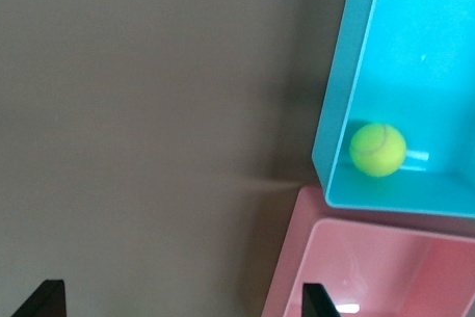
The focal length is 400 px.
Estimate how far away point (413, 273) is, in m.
0.583
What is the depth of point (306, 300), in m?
0.137
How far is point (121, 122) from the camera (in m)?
0.502
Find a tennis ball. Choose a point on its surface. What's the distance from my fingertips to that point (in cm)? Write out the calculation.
Where the fingertips would meet: at (187, 291), depth ≈ 16.4 cm
Tennis ball: at (377, 149), depth ≈ 46.1 cm
Ahead = object depth − fingertip depth = 46.1 − 16.4 = 29.7 cm
Right of the fingertips ≈ 19.9 cm
Down from the fingertips ≈ -5.5 cm
Distance = √(ahead² + right² + down²) = √(29.7² + 19.9² + (-5.5)²) = 36.2 cm
